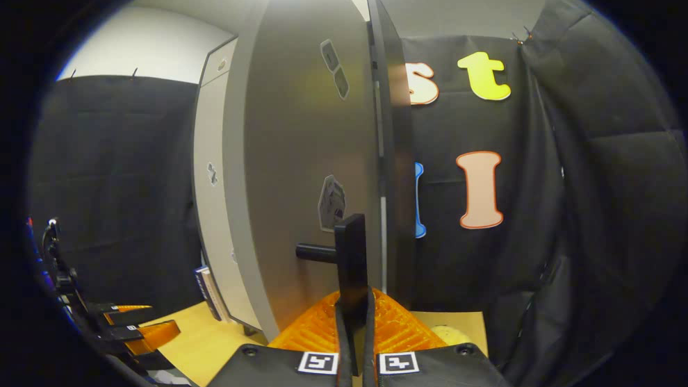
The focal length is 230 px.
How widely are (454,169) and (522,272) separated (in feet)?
1.847

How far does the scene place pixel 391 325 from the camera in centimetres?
8.6

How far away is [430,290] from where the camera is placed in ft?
2.536

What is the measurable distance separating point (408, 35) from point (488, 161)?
2.627 feet

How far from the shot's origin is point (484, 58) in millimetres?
665

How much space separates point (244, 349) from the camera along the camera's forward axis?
59mm

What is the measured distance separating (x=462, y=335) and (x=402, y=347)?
643 mm

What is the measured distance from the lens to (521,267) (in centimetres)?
62.2

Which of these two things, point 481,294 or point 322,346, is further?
point 481,294

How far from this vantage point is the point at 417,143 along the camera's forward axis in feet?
2.592

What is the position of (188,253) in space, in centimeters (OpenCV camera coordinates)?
(-89.0, 37.6, 99.9)

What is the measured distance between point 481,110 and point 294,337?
94.4cm

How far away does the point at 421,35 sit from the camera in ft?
2.541

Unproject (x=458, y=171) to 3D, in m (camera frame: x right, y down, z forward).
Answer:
(0.419, -0.092, 0.737)

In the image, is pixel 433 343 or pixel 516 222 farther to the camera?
pixel 516 222

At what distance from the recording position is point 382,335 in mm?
78

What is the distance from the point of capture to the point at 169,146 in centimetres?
91.3

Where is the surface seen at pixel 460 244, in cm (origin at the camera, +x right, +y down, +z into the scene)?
(43.6, 21.7, 73.4)

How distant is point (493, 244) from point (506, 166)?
0.343 m

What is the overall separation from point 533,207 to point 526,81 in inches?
24.65

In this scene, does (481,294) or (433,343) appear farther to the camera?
(481,294)

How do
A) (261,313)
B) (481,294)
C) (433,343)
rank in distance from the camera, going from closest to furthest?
(433,343) → (261,313) → (481,294)

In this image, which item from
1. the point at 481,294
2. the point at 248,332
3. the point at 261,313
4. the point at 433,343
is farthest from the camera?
the point at 481,294
